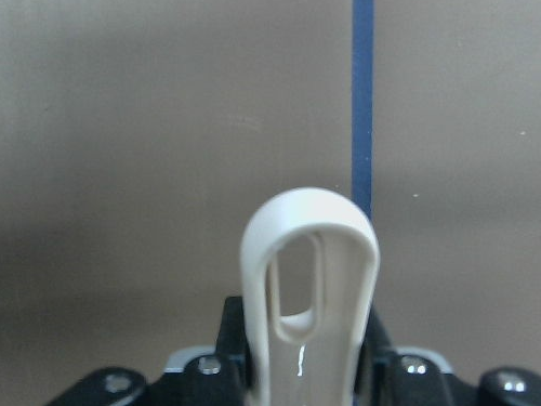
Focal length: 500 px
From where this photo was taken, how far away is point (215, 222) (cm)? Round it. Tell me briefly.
Relative to the camera, point (215, 222) sits at a depth of 23 cm.
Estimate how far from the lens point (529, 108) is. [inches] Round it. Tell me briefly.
Along the camera's viewing axis, point (529, 108) is 10 in out.
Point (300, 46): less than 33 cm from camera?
Yes
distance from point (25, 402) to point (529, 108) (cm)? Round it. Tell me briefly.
The estimated distance from point (529, 108) to point (25, 402) is 27 cm.
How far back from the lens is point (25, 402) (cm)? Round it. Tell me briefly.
Along the camera's viewing axis, point (25, 402) is 23 cm out.
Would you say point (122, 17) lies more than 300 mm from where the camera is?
No
